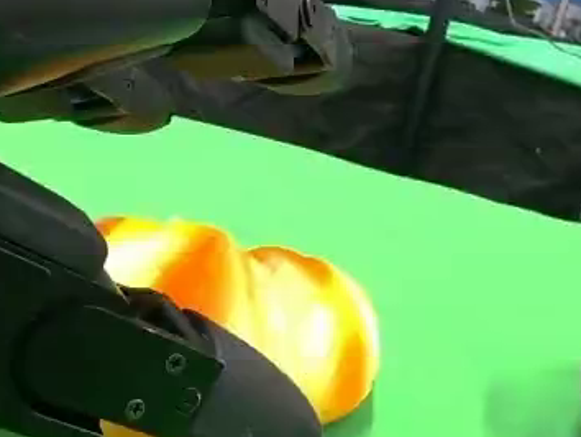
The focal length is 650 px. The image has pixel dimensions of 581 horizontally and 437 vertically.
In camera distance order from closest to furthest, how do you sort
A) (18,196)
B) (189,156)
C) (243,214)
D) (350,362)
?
(18,196) → (350,362) → (243,214) → (189,156)

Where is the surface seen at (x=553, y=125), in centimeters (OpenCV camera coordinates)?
(33.2, -11.9, 85.3)

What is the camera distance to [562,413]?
221 millimetres

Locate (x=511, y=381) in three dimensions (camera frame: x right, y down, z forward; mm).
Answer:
(76, 57, 234)

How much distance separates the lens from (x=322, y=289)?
0.591 feet

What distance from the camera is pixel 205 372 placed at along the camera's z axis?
0.097 meters

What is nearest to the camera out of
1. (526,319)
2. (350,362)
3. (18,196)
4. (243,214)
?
(18,196)

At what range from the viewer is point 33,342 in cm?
8.4

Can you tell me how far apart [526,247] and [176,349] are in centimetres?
32.8

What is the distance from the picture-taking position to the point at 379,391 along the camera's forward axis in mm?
210

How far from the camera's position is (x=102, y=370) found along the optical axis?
0.090 meters

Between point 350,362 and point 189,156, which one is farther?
point 189,156

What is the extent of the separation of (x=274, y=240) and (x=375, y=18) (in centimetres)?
66.2

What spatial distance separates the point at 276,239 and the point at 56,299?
242 millimetres

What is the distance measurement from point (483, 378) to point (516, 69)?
2.257ft

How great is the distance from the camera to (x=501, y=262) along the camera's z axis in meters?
0.356

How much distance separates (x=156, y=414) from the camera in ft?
0.312

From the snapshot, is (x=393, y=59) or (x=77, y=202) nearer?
(x=77, y=202)

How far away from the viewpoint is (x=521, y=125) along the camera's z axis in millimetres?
861

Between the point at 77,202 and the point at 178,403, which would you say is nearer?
the point at 178,403

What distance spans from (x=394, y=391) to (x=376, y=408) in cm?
1.4

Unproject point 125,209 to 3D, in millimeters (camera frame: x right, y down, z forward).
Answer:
(-84, -5, 324)

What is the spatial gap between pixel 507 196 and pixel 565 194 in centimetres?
7.0
